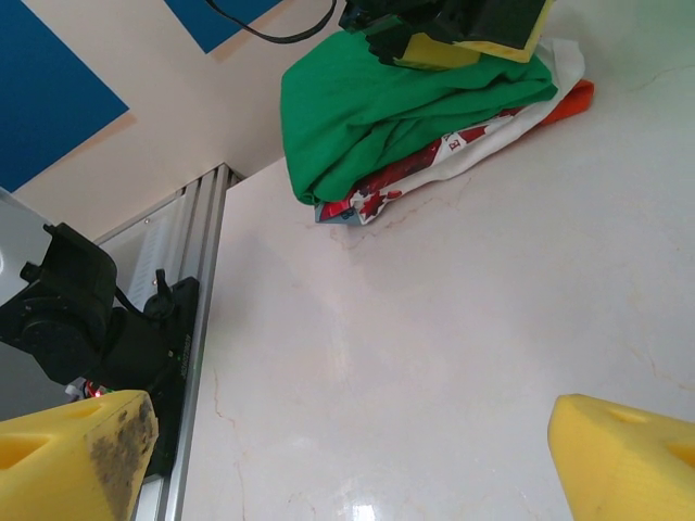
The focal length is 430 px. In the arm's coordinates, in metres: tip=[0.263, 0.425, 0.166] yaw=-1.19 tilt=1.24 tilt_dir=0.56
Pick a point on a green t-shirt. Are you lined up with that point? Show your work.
Green t-shirt: at (380, 103)
Spot straight below the gripper: below the image
Error right in the image: about -0.007 m
Error up in the image: about 0.238 m
Image right, in the arm's axes = (cos(yaw), sin(yaw)) = (cos(-1.19), sin(-1.19)) = (0.372, -0.928)
Image up, in the arm's axes = (-sin(yaw), cos(yaw)) = (0.928, 0.372)
Move = error right * image right + error up * image up = -0.007 * (0.372, -0.928) + 0.238 * (0.928, 0.372) = (0.218, 0.095) m
New position = tip + move = (0.263, 0.425) + (0.218, 0.095) = (0.481, 0.520) m
Distance to move = sqrt(0.218^2 + 0.095^2) = 0.238 m
Lined up (within 0.02 m)? 0.238 >= 0.02, so no
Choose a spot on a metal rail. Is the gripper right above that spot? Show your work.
Metal rail: at (203, 279)
Spot straight below the gripper: below the image
Error right in the image: about -0.253 m
Error up in the image: about 0.242 m
Image right, in the arm's axes = (cos(yaw), sin(yaw)) = (cos(-1.19), sin(-1.19)) = (0.372, -0.928)
Image up, in the arm's axes = (-sin(yaw), cos(yaw)) = (0.928, 0.372)
Move = error right * image right + error up * image up = -0.253 * (0.372, -0.928) + 0.242 * (0.928, 0.372) = (0.130, 0.325) m
New position = tip + move = (0.263, 0.425) + (0.130, 0.325) = (0.393, 0.750) m
Distance to move = sqrt(0.130^2 + 0.325^2) = 0.350 m
Lined up (within 0.02 m)? 0.350 >= 0.02, so no
